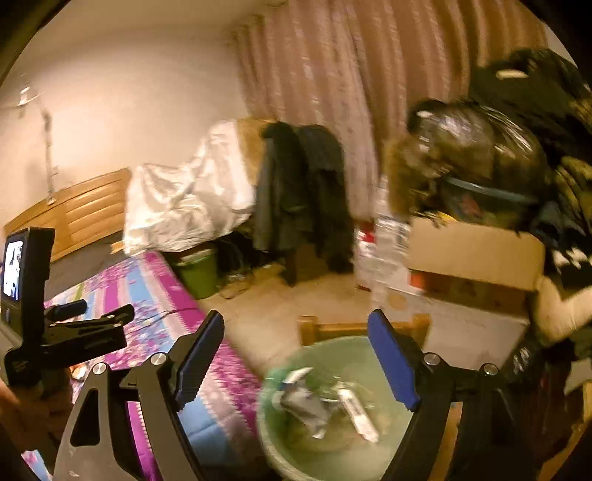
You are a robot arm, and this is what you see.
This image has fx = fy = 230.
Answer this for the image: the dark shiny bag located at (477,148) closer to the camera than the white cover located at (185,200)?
Yes.
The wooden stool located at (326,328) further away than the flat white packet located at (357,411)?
Yes.
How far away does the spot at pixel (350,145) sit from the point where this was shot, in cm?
109.7 centimetres.
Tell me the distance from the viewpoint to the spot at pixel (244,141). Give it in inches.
59.7 inches.
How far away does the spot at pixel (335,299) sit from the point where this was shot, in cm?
136.5 centimetres.
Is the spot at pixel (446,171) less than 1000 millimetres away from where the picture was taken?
Yes.
